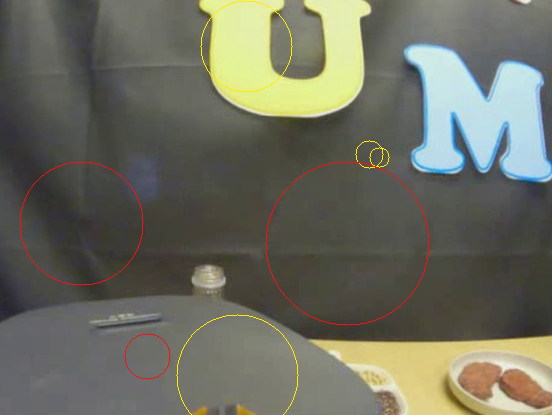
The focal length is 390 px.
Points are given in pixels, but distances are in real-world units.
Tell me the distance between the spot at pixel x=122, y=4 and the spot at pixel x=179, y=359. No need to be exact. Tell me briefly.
About 0.81 meters apart.
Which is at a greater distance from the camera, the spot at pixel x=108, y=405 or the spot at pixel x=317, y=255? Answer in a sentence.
The spot at pixel x=317, y=255 lies farther out.
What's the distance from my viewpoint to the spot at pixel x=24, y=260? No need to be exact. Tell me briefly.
Around 0.70 meters.
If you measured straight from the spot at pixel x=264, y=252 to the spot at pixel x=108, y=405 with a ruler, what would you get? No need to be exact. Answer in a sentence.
I'd say 0.56 meters.
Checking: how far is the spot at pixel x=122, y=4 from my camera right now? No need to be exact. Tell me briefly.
0.68 meters, roughly.
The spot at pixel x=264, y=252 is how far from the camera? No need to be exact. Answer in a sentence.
It's about 0.72 meters away.
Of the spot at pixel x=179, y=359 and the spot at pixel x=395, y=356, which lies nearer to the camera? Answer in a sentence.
The spot at pixel x=179, y=359 is closer to the camera.
